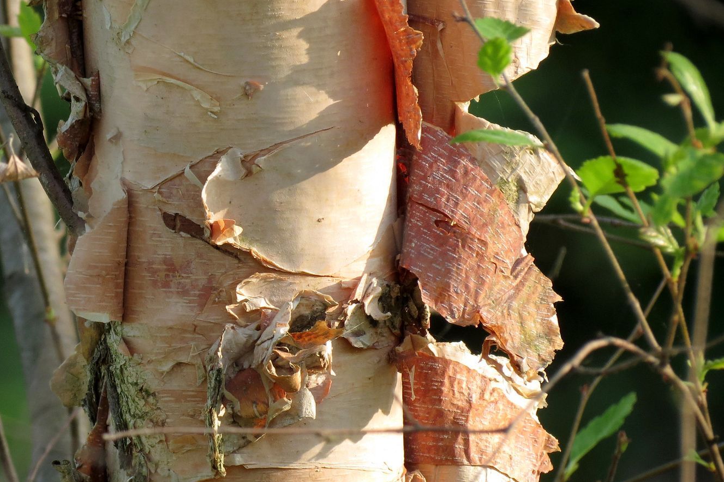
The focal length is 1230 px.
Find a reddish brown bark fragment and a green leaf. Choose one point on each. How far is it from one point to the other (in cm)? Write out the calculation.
Reddish brown bark fragment: pixel (476, 255), depth: about 46.6 cm
Green leaf: pixel (496, 138), depth: about 40.9 cm
Difference across the image: about 3.5 cm
Depth difference = 46.6 - 40.9 = 5.7 cm
Distance = sqrt(difference across the image^2 + depth difference^2) = sqrt(3.5^2 + 5.7^2) = 6.7 cm
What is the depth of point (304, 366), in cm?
44.1
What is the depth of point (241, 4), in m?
0.440
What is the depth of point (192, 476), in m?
0.457
